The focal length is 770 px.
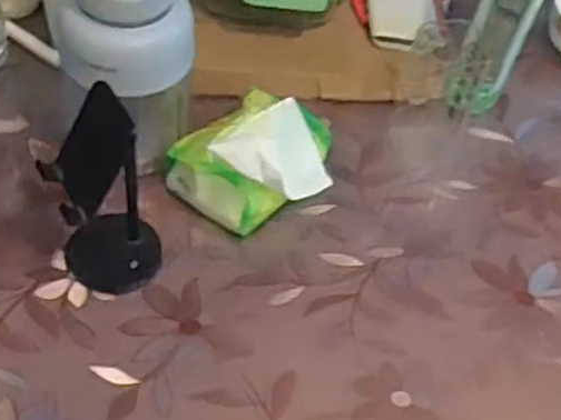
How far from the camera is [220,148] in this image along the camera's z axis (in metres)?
0.649

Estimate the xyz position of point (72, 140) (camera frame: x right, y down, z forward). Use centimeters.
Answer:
(-15.3, -5.1, 56.2)

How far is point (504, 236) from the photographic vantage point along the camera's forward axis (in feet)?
2.378

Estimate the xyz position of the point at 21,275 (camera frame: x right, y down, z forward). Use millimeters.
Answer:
(-215, 54, 635)

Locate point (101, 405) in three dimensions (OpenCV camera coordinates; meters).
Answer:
(-0.134, 0.146, 0.572)

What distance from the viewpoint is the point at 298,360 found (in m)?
0.618

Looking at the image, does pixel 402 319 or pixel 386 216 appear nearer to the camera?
pixel 402 319

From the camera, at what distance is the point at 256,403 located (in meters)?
0.589

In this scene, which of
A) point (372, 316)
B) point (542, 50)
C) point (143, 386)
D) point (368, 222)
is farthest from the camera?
point (542, 50)

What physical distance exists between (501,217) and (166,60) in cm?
34.8

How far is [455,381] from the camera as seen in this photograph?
0.621 meters

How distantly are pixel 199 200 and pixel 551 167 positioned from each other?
14.30 inches

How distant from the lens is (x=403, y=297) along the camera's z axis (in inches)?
26.32

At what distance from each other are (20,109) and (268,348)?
13.76 inches

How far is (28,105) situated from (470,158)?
444mm

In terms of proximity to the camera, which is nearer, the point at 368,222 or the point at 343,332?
the point at 343,332

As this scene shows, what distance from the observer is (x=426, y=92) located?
0.800 metres

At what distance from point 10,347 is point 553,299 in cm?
46.0

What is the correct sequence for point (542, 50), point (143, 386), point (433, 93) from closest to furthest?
point (143, 386), point (433, 93), point (542, 50)

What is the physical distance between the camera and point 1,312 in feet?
2.006

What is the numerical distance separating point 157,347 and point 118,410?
0.061 meters

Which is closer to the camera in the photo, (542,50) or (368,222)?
(368,222)

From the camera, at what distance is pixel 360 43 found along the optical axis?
0.837 metres
